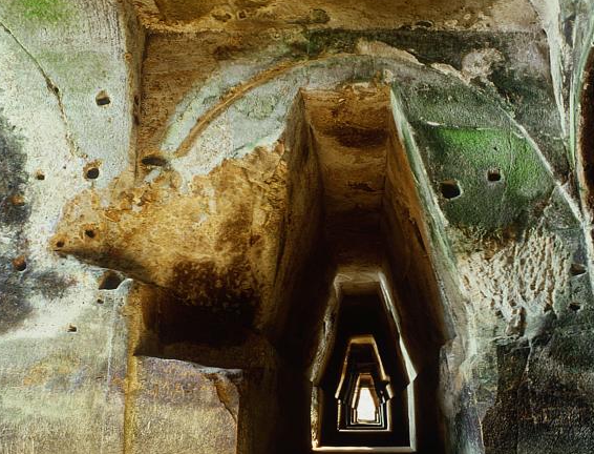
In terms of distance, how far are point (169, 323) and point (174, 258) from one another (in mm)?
372

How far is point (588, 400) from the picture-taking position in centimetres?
356

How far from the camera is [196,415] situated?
3637mm

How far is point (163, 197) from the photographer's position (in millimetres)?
3959

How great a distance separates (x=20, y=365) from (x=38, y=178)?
41.1 inches

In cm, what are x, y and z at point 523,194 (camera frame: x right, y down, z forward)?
(126, -18, 381)

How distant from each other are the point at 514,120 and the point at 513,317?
111 centimetres

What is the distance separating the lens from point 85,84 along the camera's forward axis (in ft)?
12.9

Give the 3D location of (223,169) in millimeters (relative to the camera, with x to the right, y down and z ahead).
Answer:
(-429, -334, 3958)

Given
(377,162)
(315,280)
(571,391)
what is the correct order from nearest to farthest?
(571,391), (377,162), (315,280)

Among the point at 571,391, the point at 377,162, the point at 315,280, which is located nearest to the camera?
the point at 571,391

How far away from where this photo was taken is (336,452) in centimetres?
882

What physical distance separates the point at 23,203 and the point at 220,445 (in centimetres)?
175

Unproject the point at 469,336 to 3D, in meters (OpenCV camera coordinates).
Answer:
(0.96, 0.60, 3.89)

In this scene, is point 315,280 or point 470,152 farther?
point 315,280

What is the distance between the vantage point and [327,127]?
4.48m

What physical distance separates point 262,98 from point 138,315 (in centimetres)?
142

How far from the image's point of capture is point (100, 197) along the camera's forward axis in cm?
390

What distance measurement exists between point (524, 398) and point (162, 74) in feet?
8.90

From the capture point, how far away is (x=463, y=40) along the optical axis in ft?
13.1

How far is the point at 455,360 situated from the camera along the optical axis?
4.25 metres

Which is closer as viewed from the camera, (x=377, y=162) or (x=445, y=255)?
(x=445, y=255)

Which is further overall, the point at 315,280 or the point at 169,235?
the point at 315,280
